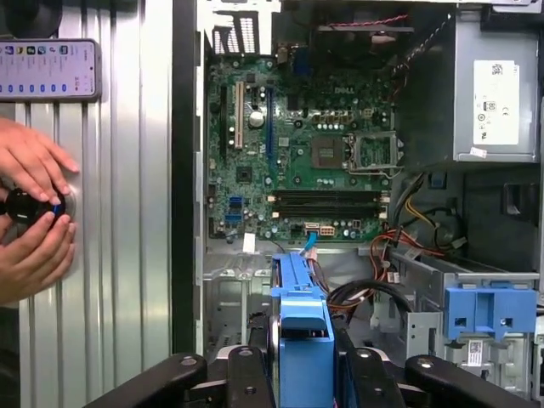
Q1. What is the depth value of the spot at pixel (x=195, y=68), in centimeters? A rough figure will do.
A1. 29 cm.

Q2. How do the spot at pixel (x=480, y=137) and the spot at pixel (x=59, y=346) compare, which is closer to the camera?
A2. The spot at pixel (x=480, y=137).

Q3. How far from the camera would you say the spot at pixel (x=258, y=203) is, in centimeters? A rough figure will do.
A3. 45 cm.

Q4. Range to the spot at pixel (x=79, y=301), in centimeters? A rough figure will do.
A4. 47 cm.

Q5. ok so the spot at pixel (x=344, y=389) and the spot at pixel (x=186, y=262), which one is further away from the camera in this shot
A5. The spot at pixel (x=186, y=262).

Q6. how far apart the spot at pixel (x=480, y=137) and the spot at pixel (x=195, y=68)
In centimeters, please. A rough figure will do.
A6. 27 cm.

